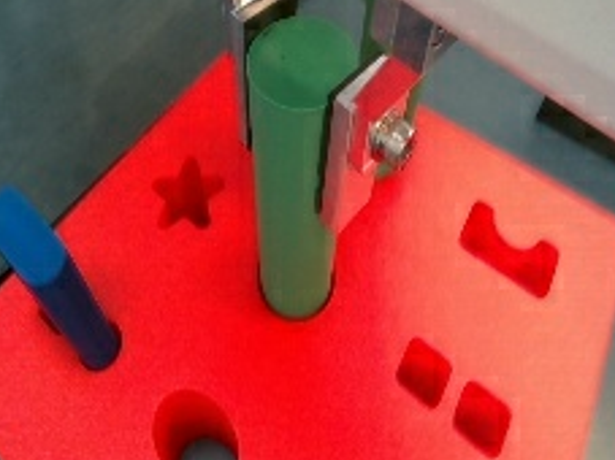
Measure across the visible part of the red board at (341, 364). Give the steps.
Real size ≈ 25.2 cm
Endpoints: (1, 288), (588, 420)
Apparent size = sqrt((588 - 1)^2 + (420 - 288)^2) = 602 px
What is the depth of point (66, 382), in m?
0.17
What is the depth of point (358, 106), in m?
0.11
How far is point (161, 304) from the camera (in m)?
0.19
